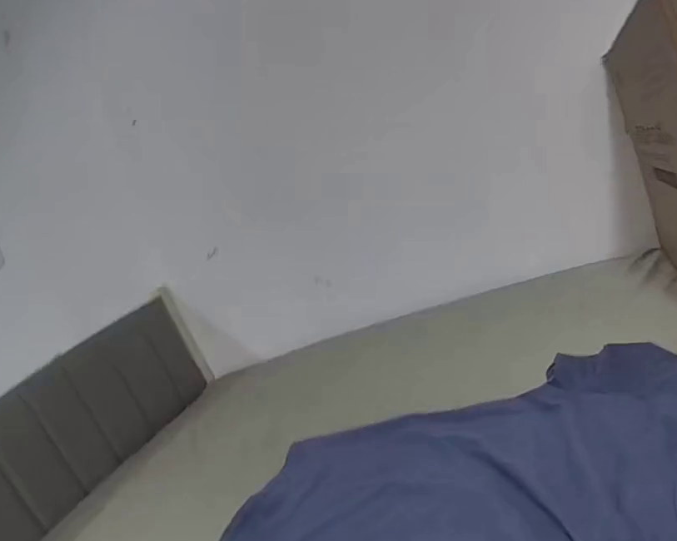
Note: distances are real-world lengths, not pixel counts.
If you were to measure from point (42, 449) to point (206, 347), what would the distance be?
0.713 m

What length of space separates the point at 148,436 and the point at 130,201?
2.650 feet

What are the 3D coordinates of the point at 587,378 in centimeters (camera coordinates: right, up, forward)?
(33.1, -13.6, 55.8)

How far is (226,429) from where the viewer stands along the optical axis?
105.8 centimetres

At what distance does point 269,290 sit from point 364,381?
2.130 ft

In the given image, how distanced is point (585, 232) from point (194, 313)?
50.55 inches

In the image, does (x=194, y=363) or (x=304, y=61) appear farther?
(x=194, y=363)

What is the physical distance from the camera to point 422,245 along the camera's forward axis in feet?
4.166

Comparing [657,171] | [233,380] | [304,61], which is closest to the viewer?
[657,171]

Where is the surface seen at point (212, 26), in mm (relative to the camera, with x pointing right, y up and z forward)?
(-408, 750, 1341)

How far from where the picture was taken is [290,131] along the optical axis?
133.4 cm

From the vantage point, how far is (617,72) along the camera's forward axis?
0.874 metres

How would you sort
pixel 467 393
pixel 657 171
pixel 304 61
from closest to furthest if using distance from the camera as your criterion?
pixel 467 393 → pixel 657 171 → pixel 304 61

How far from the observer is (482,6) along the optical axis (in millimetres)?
1048

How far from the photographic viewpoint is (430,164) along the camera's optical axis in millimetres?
1207

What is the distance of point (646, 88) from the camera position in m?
0.662

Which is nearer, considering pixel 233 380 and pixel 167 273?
pixel 233 380

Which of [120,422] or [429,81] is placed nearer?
[429,81]

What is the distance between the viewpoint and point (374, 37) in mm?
1175

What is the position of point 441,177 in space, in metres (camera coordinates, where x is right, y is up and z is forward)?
(0.255, 0.245, 1.204)

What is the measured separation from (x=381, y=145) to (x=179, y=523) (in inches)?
39.12

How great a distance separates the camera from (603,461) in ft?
1.296

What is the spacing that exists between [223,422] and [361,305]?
518mm
